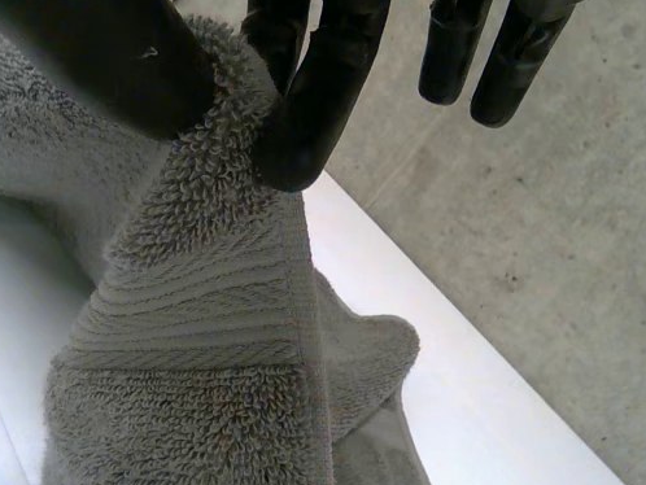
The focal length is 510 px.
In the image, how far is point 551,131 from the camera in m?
0.600

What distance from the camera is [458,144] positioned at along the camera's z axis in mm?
662

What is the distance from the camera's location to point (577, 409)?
0.594 metres

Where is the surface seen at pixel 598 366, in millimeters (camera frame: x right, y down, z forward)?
(303, 137, 581)

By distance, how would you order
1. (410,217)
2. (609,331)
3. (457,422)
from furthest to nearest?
(410,217)
(609,331)
(457,422)

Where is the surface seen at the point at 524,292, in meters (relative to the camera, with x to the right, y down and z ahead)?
(0.239, 0.059, 0.623)

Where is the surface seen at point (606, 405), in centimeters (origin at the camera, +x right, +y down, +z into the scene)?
(31.0, 17.9, 57.9)

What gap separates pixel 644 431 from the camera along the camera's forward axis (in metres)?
0.560

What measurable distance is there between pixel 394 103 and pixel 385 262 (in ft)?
0.743

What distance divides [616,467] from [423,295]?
0.274m

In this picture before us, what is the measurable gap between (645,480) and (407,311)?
30.2cm

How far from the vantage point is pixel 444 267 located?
0.677m

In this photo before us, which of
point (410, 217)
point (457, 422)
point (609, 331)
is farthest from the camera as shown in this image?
point (410, 217)

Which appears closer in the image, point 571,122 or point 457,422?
point 457,422

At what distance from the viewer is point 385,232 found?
2.369ft

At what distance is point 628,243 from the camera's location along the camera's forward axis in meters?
0.562

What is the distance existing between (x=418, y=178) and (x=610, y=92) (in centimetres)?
23.6

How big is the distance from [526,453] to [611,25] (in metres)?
0.456

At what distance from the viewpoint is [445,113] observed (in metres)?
0.669

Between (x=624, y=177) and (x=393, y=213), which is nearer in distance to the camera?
(x=624, y=177)

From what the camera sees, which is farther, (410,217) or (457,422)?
(410,217)

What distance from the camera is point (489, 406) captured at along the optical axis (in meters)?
0.529

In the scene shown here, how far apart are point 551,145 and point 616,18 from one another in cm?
14.5
